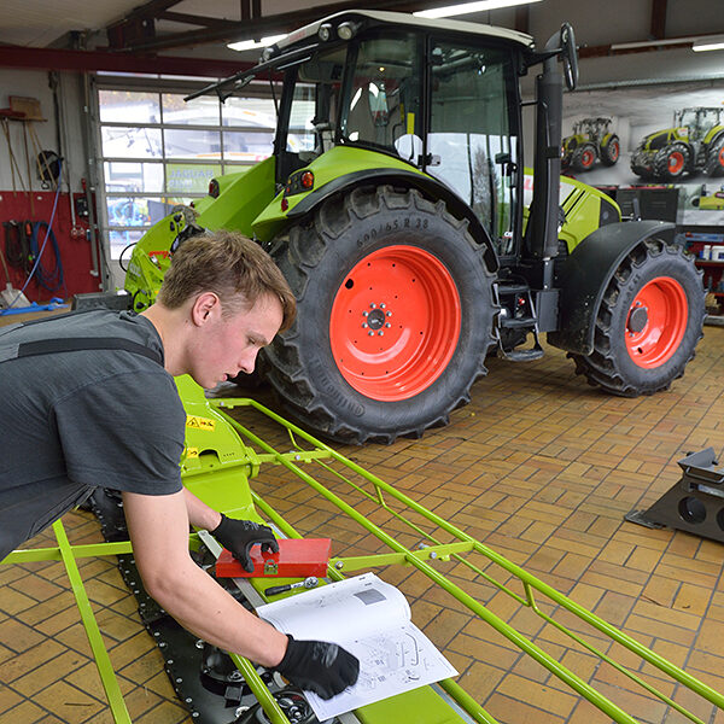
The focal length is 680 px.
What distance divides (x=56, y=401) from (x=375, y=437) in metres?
2.83

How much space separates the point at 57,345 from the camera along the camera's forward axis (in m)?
1.27

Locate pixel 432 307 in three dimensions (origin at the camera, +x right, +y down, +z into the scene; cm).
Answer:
(44, -34, 426)

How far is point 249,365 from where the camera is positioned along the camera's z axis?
5.18ft

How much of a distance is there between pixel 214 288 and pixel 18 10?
8.45m

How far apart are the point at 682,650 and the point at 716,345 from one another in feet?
17.8

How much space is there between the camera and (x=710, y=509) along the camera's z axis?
290cm

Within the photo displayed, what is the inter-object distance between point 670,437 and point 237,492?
2.80 m

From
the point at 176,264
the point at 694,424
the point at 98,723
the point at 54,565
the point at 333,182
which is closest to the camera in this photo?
the point at 176,264

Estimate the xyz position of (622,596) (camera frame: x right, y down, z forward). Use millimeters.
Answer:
(968, 874, 2533)

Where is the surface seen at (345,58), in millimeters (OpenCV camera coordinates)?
(-96, -1780, 3990)

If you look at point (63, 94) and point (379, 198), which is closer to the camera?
point (379, 198)

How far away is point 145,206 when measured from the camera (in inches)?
433

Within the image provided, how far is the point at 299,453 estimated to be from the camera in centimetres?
286

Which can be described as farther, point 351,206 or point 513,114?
point 513,114

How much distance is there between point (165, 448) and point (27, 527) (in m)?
0.39

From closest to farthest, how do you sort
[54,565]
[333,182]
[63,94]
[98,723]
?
[98,723]
[54,565]
[333,182]
[63,94]

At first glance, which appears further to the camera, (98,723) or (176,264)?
(98,723)

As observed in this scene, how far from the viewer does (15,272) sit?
9.93m

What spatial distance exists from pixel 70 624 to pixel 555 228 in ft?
12.2

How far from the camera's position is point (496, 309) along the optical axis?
13.9ft

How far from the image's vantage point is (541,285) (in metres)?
4.62

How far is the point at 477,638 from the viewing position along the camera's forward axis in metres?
2.28
